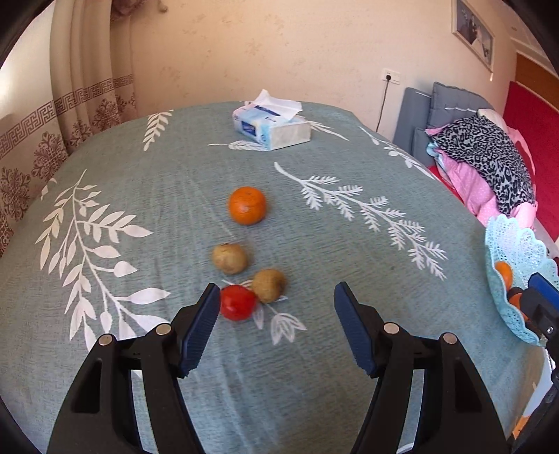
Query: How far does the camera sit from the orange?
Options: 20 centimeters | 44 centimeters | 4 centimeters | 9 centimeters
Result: 20 centimeters
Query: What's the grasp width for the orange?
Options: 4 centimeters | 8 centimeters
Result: 4 centimeters
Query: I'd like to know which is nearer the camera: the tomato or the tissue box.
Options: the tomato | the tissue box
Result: the tomato
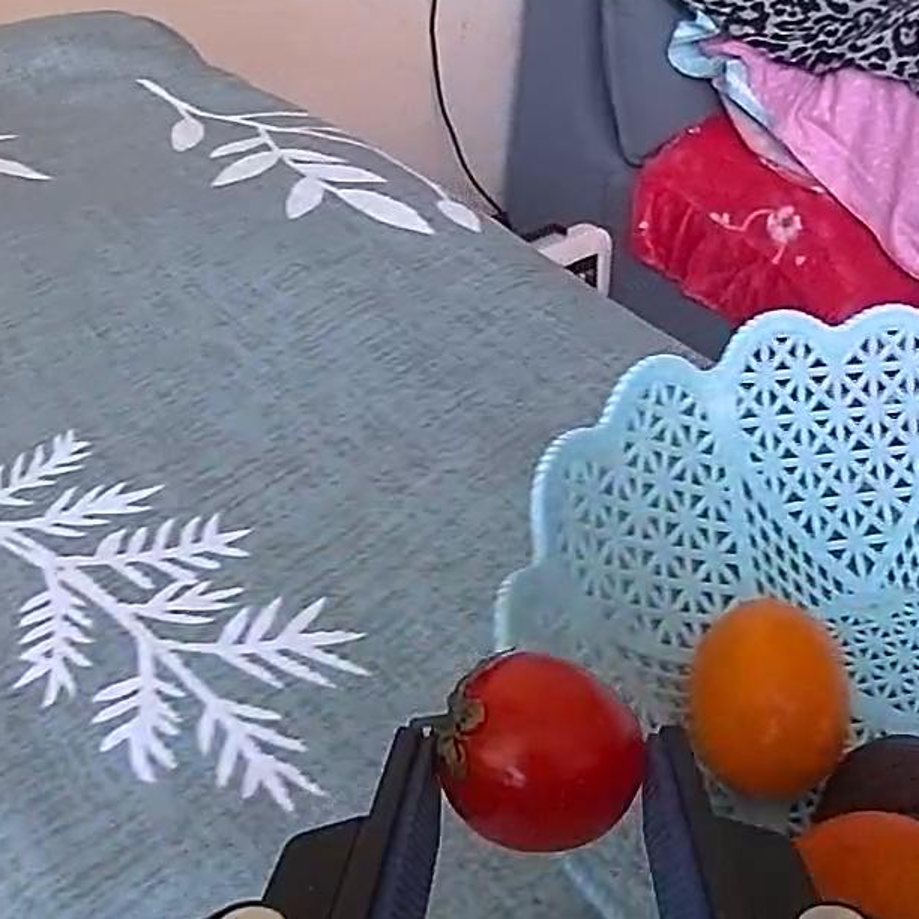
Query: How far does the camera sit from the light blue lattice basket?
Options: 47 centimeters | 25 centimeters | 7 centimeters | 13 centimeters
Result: 25 centimeters
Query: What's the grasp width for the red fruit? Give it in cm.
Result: 3 centimeters
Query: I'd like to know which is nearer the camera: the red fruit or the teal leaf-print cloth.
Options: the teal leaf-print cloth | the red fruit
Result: the red fruit
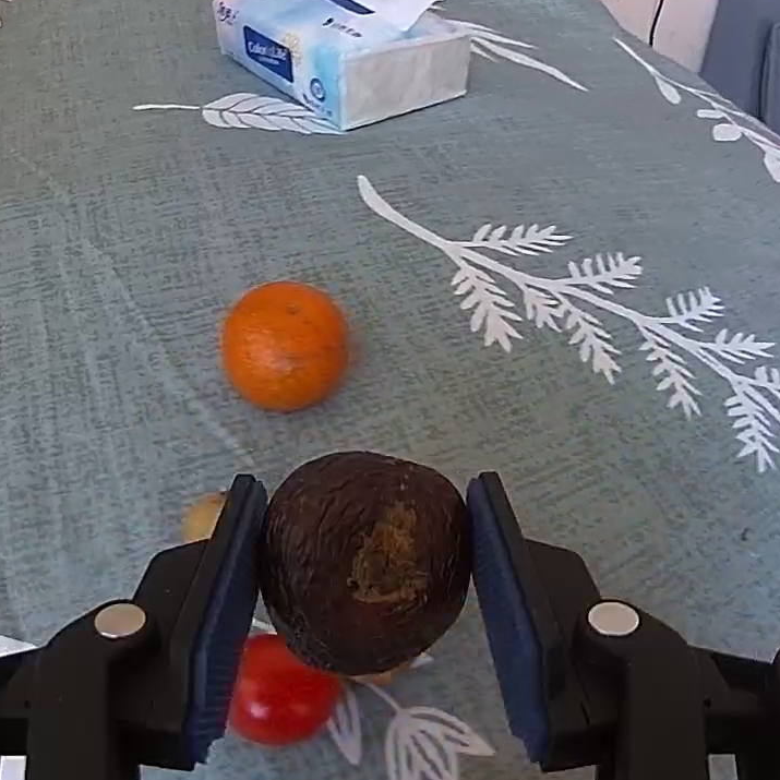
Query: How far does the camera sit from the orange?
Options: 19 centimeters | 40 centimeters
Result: 19 centimeters
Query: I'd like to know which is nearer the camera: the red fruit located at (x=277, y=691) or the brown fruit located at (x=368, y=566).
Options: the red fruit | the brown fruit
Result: the brown fruit
